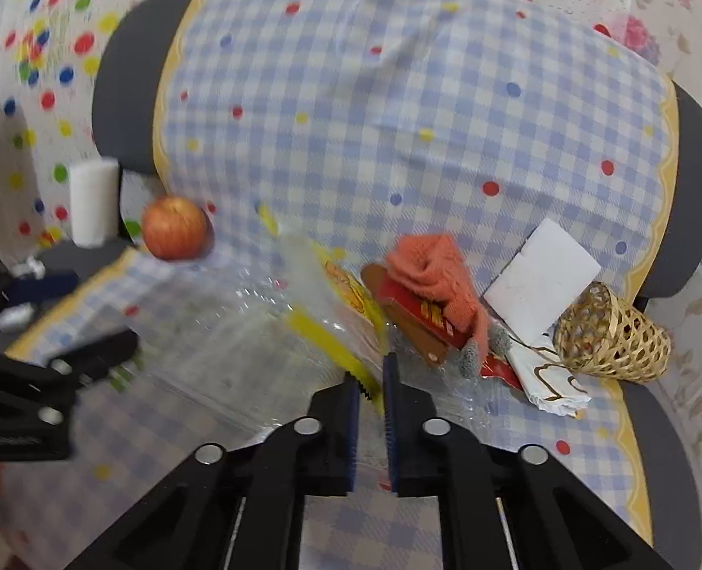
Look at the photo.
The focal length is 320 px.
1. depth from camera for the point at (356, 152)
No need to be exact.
262 millimetres
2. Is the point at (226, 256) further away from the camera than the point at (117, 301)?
yep
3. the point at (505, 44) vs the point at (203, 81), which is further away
the point at (203, 81)
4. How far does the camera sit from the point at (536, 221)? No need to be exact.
260 millimetres
